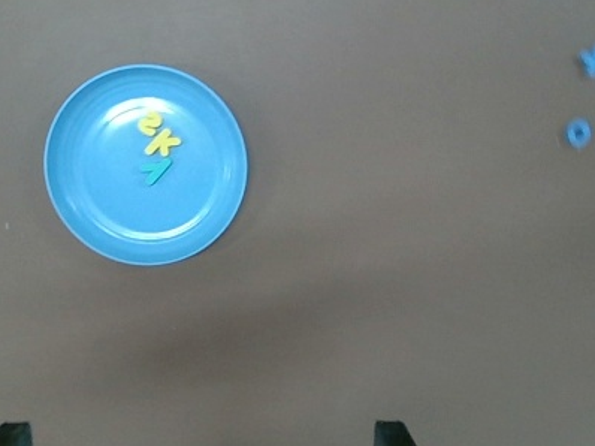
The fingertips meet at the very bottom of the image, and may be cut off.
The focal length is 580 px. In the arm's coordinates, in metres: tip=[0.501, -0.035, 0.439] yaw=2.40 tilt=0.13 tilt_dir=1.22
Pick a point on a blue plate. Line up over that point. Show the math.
Blue plate: pixel (145, 156)
Spot straight below the gripper: (210, 187)
Gap right in the image ≈ -0.065 m
Gap up in the image ≈ 0.034 m
Image right, in the arm's axes = (cos(yaw), sin(yaw)) = (cos(2.40), sin(2.40)) = (-0.737, 0.675)
Image up, in the arm's axes = (-sin(yaw), cos(yaw)) = (-0.675, -0.737)
Move = gap right · image right + gap up · image up = -0.065 · (-0.737, 0.675) + 0.034 · (-0.675, -0.737) = (0.025, -0.069) m
Target = tip + move = (0.501, -0.035) + (0.025, -0.069) = (0.526, -0.104) m
Distance to move = √(0.025² + (-0.069)²) = 0.073 m
Already lined up (within 0.02 m)? 0.073 ≥ 0.02, so no
